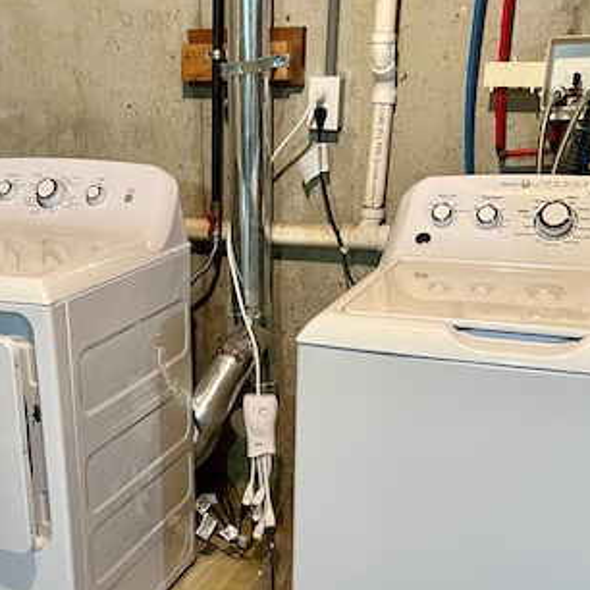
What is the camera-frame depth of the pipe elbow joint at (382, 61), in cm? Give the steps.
Edge pixels: (383, 37), (383, 82)
Real size parallel to the image plane ≈ 9.6 cm
Size in pixels = 82 − 37 = 45 px
Focal length ≈ 880 px
Distance from the camera = focal length × real size ÷ size in pixels = 880 × 9.6 ÷ 45 = 187.7 cm
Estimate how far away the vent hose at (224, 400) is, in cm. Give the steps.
Edge pixels: (264, 330), (195, 461)
Real size parallel to the image plane ≈ 35.4 cm
Size in pixels = √((264 − 195)² + (461 − 330)²) = 148 px
Distance from the camera = focal length × real size ÷ size in pixels = 880 × 35.4 ÷ 148 = 210.5 cm
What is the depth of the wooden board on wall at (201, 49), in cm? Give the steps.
Edge pixels: (180, 58), (306, 58)
Real size parallel to the image plane ≈ 29.1 cm
Size in pixels = 306 − 180 = 126 px
Distance from the camera = focal length × real size ÷ size in pixels = 880 × 29.1 ÷ 126 = 203.2 cm
